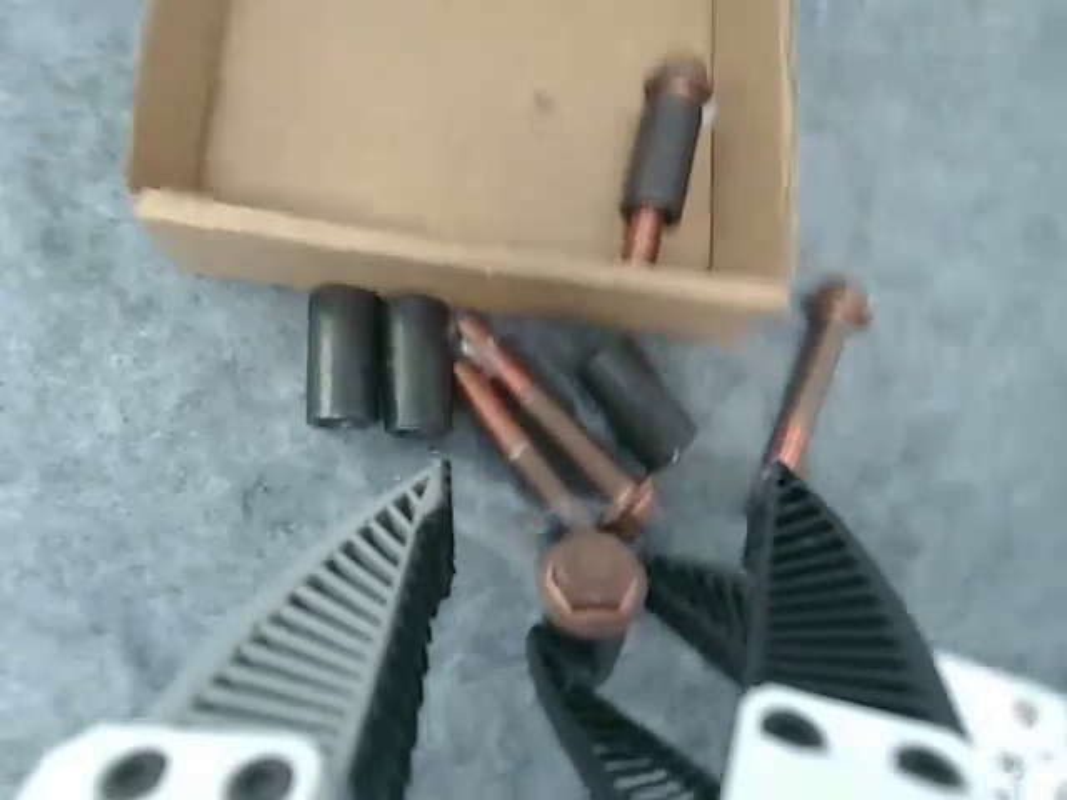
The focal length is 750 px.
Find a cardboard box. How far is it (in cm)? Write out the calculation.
Position in the image: (452, 274)
Edge pixels: (127, 170), (794, 170)
Apparent span = 794 − 127 = 667 px
True span ≈ 16.1 cm
Depth = focal length × true span ÷ apparent span = 750 × 16.1 ÷ 667 = 18.1 cm
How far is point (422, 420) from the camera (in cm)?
18.8
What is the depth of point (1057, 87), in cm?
27.4
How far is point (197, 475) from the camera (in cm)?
18.8
